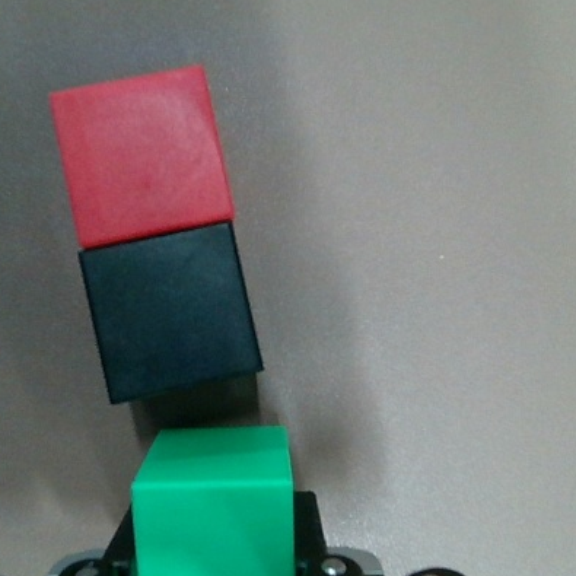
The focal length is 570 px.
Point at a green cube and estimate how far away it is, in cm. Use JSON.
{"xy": [210, 489], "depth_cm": 12.4}
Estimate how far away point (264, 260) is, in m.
0.163
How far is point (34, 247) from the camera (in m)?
0.158
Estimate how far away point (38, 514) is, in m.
0.158
